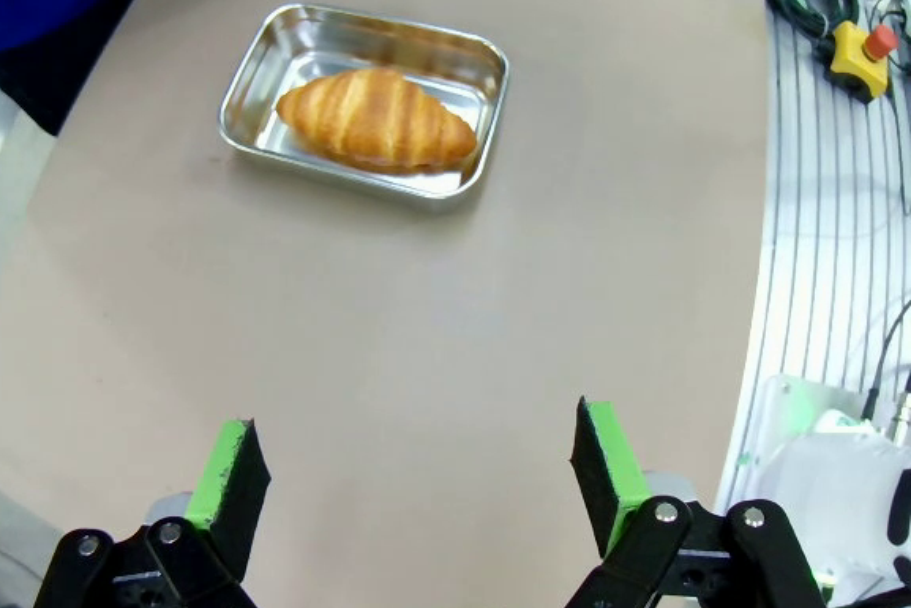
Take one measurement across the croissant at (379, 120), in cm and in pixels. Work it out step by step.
True size ≈ 13.0 cm
Endpoints: (284, 120), (463, 120)
Size in the image = 463 - 284 = 179 px
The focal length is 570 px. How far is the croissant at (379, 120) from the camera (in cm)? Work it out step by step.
Distance = focal length · true size / size in the image = 570 · 13.0 / 179 = 41.4 cm
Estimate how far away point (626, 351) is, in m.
0.377
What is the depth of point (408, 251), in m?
0.401
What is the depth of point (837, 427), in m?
0.438
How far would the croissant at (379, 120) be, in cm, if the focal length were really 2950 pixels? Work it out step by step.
Distance = focal length · true size / size in the image = 2950 · 13.0 / 179 = 214.2 cm
